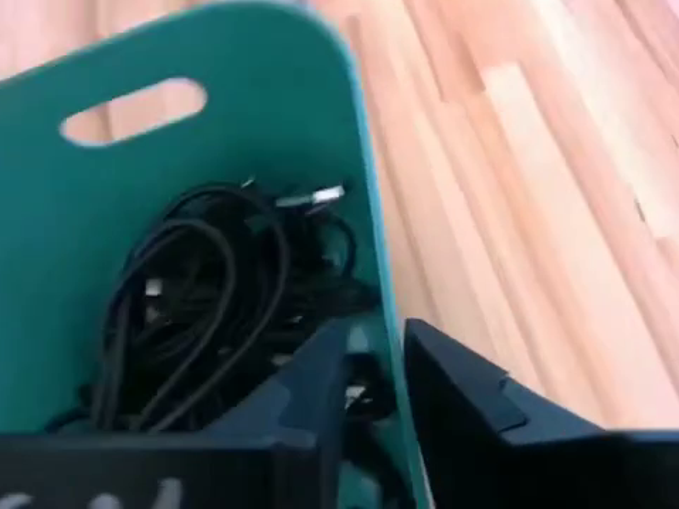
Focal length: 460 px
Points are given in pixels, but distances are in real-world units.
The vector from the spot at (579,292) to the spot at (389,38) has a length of 7.4 inches.
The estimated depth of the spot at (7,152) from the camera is 6.9 inches.
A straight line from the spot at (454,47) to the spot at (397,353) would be 9.5 inches long.
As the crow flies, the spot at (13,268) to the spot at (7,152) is 2.1 inches.
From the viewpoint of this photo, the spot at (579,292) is 9.0 inches away.
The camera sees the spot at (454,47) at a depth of 11.0 inches.
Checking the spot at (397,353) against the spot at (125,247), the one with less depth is the spot at (397,353).
